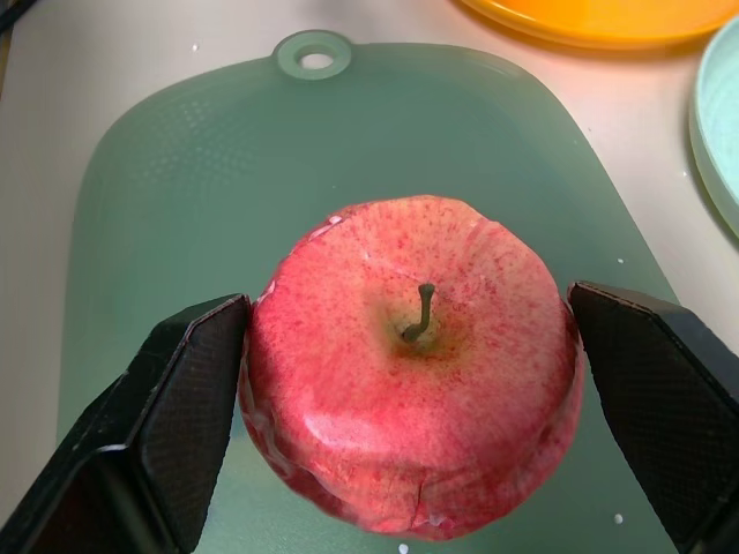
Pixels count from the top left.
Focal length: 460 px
Q1. How wide must the gripper open to fit around the pink-red apple?
A1. 6.4 centimeters

